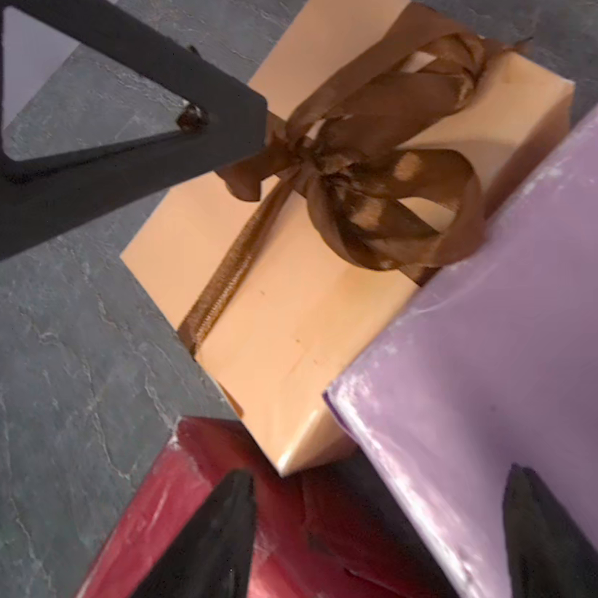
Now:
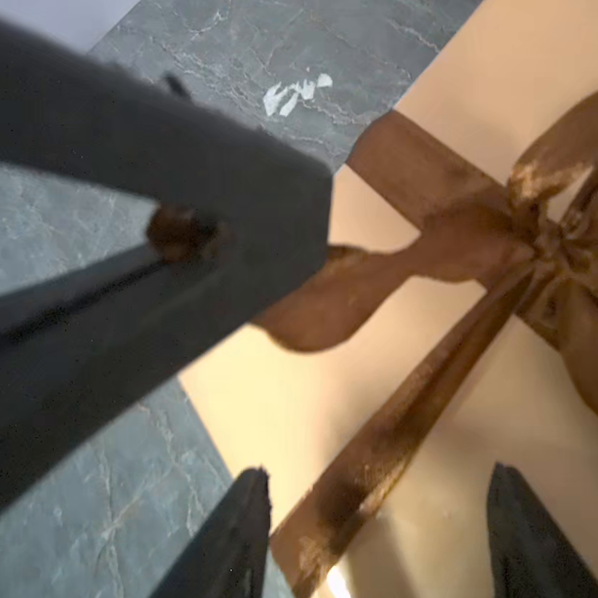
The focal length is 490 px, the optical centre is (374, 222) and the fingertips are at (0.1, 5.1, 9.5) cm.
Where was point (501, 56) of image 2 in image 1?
[293, 58]
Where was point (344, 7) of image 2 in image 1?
[237, 29]
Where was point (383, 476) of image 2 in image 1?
[234, 277]
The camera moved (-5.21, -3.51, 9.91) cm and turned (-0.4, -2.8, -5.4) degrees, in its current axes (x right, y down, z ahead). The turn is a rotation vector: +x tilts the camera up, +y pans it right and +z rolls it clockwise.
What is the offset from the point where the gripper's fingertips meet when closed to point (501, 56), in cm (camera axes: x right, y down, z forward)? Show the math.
Same point in image 1: (293, 58)
Lens distortion: small
Corrected for the turn = (293, 58) rotated by (0.4, 2.8, 5.4) degrees = (333, 49)
Shift in x = 333 − 501 = -168 px
Pixels from centre = 333 − 374 = -41 px
Depth = (focal length × move right − pixels from centre × move ahead) ÷ shift = (490 × (-5.21) − (-41) × 9.91) ÷ (-168) = (-2552.9 − (-406.31)) ÷ (-168) = -2146.59 ÷ (-168) = 12.8 cm
Right of the camera ≈ 3.3 cm
Down from the camera ≈ -4.0 cm
From the fingertips = (right, down, depth) − fingertips = (3.3, -4.0, 12.8) − (0.1, 5.1, 9.5) = (3.2, -9.1, 3.3) cm
Would closing now pinch that exact spot? no
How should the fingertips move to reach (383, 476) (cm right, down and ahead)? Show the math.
Same point in image 1: (234, 277)
Lens distortion: small
Corrected for the turn = (234, 277) rotated by (0.4, 2.8, 5.4) degrees = (255, 261)
Shift in y = 261 − 476 = -215 px
Pixels from centre = 261 − 222 = 39 px
Depth = (focal length × move down − pixels from centre × move ahead) ÷ shift = (490 × (-3.51) − 39 × 9.91) ÷ (-215) = (-1719.9 − 386.49) ÷ (-215) = -2106.39 ÷ (-215) = 9.8 cm
Right of the camera ≈ 0.2 cm
Down from the camera ≈ 4.8 cm
From the fingertips = (right, down, depth) − fingertips = (0.2, 4.8, 9.8) − (0.1, 5.1, 9.5) = (0.1, -0.3, 0.3) cm
Would closing now pinch that exact spot? yes
